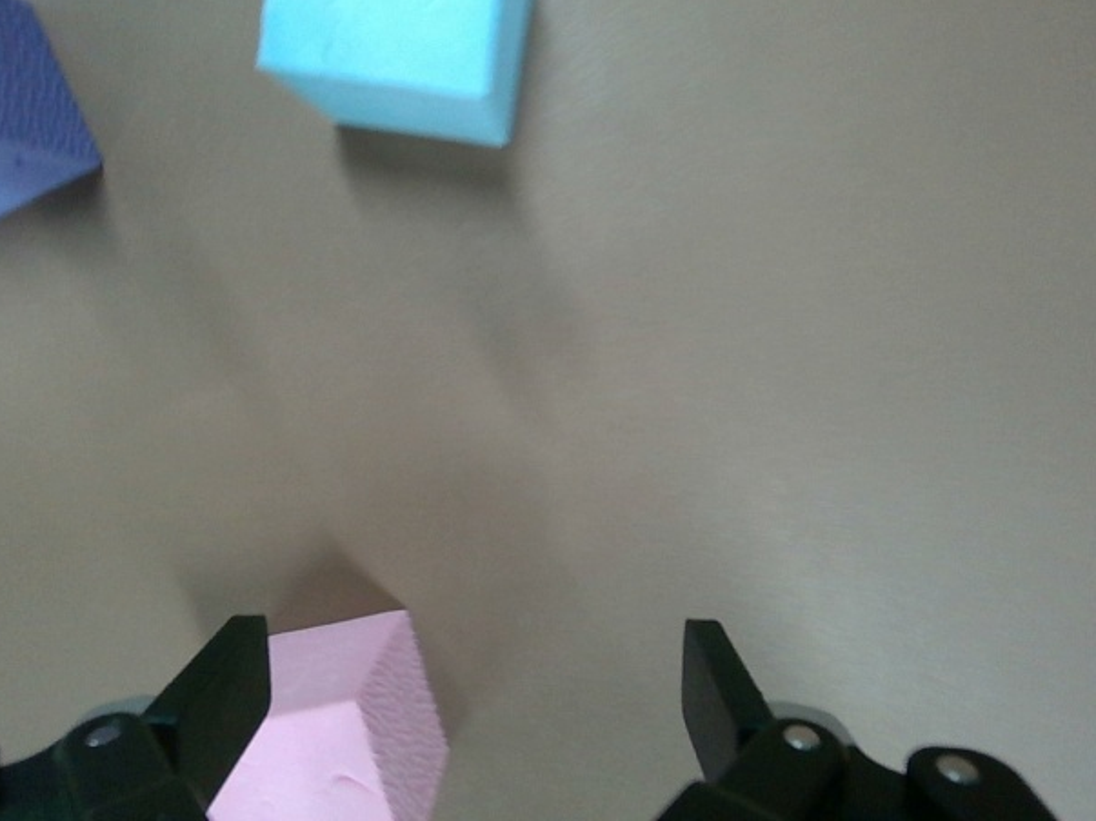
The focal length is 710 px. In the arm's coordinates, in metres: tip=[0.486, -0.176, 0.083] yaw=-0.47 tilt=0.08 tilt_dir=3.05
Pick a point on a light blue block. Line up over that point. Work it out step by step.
Light blue block: at (402, 40)
Going straight down, the gripper lands at: (509, 536)
Error right in the picture ≈ -0.020 m
Error up in the picture ≈ 0.149 m
Picture right, in the arm's axes = (cos(yaw), sin(yaw)) = (cos(-0.47), sin(-0.47)) = (0.892, -0.453)
Picture up, in the arm's axes = (-sin(yaw), cos(yaw)) = (0.453, 0.892)
Move = error right · picture right + error up · picture up = -0.020 · (0.892, -0.453) + 0.149 · (0.453, 0.892) = (0.050, 0.142) m
Target = tip + move = (0.486, -0.176) + (0.050, 0.142) = (0.536, -0.034) m
Length of the move = √(0.050² + 0.142²) = 0.151 m
Lined up to begin with (within 0.02 m)? 0.151 ≥ 0.02, so no
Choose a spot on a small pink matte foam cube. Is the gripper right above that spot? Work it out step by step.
Small pink matte foam cube: at (351, 740)
Going straight down, the gripper lands at: (509, 536)
Error right in the picture ≈ -0.042 m
Error up in the picture ≈ -0.043 m
Picture right, in the arm's axes = (cos(yaw), sin(yaw)) = (cos(-0.47), sin(-0.47)) = (0.892, -0.453)
Picture up, in the arm's axes = (-sin(yaw), cos(yaw)) = (0.453, 0.892)
Move = error right · picture right + error up · picture up = -0.042 · (0.892, -0.453) + (-0.043) · (0.453, 0.892) = (-0.057, -0.019) m
Target = tip + move = (0.486, -0.176) + (-0.057, -0.019) = (0.429, -0.195) m
Length of the move = √((-0.057)² + (-0.019)²) = 0.060 m
Lined up (within 0.02 m)? 0.060 ≥ 0.02, so no
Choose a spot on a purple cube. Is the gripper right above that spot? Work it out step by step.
Purple cube: at (11, 138)
Going straight down, the gripper lands at: (509, 536)
Error right in the picture ≈ -0.144 m
Error up in the picture ≈ 0.135 m
Picture right, in the arm's axes = (cos(yaw), sin(yaw)) = (cos(-0.47), sin(-0.47)) = (0.892, -0.453)
Picture up, in the arm's axes = (-sin(yaw), cos(yaw)) = (0.453, 0.892)
Move = error right · picture right + error up · picture up = -0.144 · (0.892, -0.453) + 0.135 · (0.453, 0.892) = (-0.067, 0.186) m
Target = tip + move = (0.486, -0.176) + (-0.067, 0.186) = (0.419, 0.010) m
Length of the move = √((-0.067)² + 0.186²) = 0.198 m
Lined up (within 0.02 m)? 0.198 ≥ 0.02, so no
